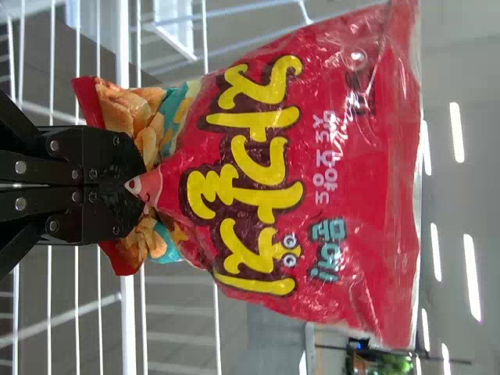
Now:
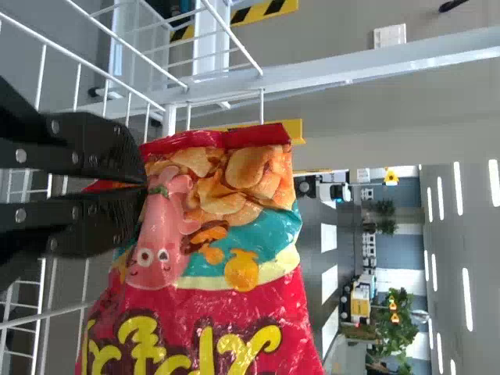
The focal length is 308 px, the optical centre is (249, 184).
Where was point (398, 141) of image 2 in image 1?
hidden
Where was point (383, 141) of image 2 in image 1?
hidden
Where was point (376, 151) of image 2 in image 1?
hidden
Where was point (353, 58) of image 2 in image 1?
out of view
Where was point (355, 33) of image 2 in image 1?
out of view
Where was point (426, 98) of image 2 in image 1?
hidden
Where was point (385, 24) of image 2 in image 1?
out of view
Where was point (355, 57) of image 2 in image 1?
out of view
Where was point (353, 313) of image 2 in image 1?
hidden
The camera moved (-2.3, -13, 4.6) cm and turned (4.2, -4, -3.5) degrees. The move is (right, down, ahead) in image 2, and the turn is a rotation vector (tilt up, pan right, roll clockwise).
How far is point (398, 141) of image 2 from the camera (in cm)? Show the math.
Same point in image 1: hidden, so can't triangulate
Depth ≈ 135.4 cm
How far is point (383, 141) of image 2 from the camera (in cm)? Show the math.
Same point in image 1: hidden, so can't triangulate
Depth ≈ 134.2 cm
